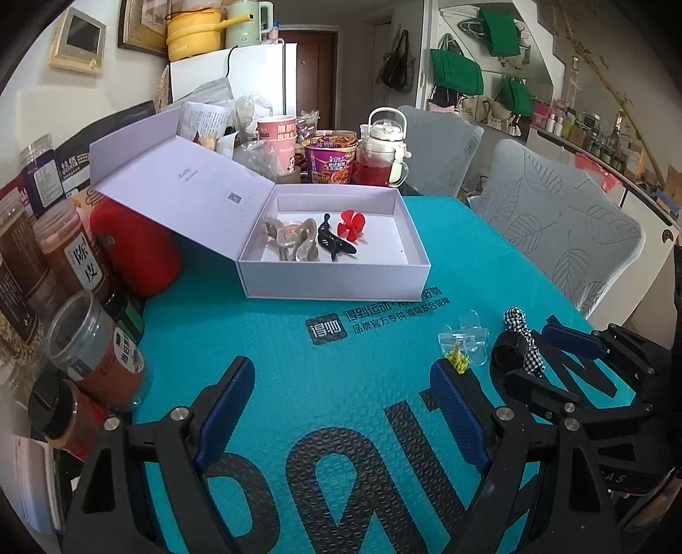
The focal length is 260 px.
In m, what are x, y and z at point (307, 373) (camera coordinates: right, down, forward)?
(-0.032, 0.083, 0.247)

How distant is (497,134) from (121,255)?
251.6cm

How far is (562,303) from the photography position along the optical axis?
317 millimetres

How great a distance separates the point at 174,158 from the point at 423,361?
17.30 inches

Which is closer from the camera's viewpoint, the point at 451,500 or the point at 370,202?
the point at 451,500

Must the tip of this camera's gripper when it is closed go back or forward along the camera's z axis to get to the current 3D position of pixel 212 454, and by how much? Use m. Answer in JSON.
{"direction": "back", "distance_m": 0.070}

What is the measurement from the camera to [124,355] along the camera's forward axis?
18.3 cm

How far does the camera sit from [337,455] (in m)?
0.19

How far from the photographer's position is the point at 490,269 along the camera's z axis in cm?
37.7

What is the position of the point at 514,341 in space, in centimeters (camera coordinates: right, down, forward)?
(18.7, 5.6, 23.2)

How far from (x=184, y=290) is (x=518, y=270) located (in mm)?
532

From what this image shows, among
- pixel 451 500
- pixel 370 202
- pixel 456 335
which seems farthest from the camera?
pixel 370 202

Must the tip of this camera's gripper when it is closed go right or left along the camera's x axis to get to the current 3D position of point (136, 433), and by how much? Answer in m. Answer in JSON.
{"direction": "left", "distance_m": 0.064}

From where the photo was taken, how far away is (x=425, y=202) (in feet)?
1.70

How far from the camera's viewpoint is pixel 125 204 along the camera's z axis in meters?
0.21

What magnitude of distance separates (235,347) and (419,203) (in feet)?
1.48

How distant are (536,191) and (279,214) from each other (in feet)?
1.93

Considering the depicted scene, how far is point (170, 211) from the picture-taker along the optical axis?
25.2 centimetres

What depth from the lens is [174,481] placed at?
41 millimetres

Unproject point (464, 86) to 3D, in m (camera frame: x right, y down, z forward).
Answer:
(0.903, -1.460, 1.305)

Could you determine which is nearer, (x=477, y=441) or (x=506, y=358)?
(x=477, y=441)

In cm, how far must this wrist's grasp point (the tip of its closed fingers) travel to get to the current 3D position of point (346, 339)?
15.0

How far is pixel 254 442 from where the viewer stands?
19.2 centimetres

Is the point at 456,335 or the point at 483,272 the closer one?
the point at 456,335

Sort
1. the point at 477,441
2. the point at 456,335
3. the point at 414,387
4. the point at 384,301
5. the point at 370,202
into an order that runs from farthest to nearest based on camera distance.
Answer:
the point at 370,202
the point at 384,301
the point at 456,335
the point at 414,387
the point at 477,441

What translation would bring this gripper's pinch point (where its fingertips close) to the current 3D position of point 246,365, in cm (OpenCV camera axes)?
(-4.0, -0.2, -2.6)

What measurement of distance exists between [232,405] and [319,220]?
0.40m
